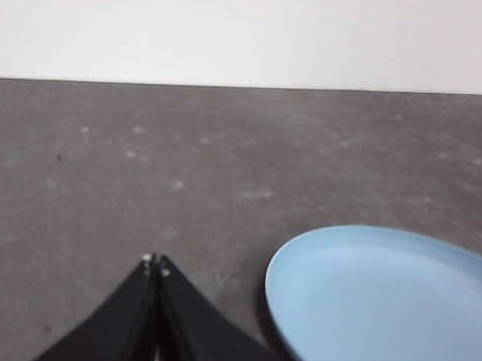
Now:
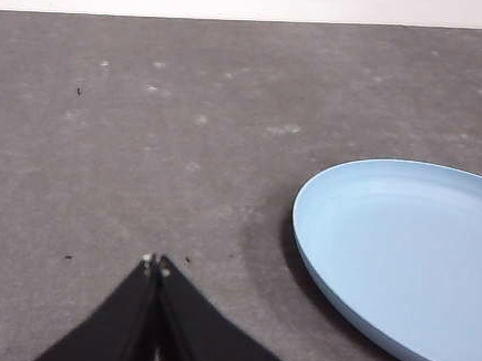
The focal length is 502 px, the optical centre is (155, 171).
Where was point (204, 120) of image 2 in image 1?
[181, 185]
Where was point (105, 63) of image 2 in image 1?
[86, 129]
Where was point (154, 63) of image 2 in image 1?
[133, 129]
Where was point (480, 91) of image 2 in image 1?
[441, 154]
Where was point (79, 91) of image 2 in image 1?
[60, 157]
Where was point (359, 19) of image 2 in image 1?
[326, 85]
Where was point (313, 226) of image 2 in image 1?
[285, 293]
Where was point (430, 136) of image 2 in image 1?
[395, 200]
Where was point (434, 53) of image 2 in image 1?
[398, 118]
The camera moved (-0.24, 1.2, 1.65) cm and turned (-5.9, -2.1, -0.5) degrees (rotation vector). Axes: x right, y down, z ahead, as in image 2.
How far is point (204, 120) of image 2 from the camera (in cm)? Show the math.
Match in image 1: (181, 185)
Lens distortion: small
Without the rotation = (181, 185) rotated by (5.9, 2.1, 0.5) degrees = (200, 134)
Shift in y = 134 − 120 = 14 px
Pixels from centre = 134 − 171 = -37 px
Depth = (focal length × move down − pixels from centre × move ahead) ÷ shift = (502 × 1.2 − (-37) × 1.65) ÷ 14 = (602.4 − (-61.05)) ÷ 14 = 663.45 ÷ 14 = 47.4 cm
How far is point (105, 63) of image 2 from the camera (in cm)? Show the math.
Match in image 1: (86, 129)
Lens distortion: small
Without the rotation = (86, 129) rotated by (5.9, 2.1, 0.5) degrees = (104, 76)
Shift in y = 76 − 63 = 13 px
Pixels from centre = 76 − 171 = -95 px
Depth = (focal length × move down − pixels from centre × move ahead) ÷ shift = (502 × 1.2 − (-95) × 1.65) ÷ 13 = (602.4 − (-156.75)) ÷ 13 = 759.15 ÷ 13 = 58.4 cm
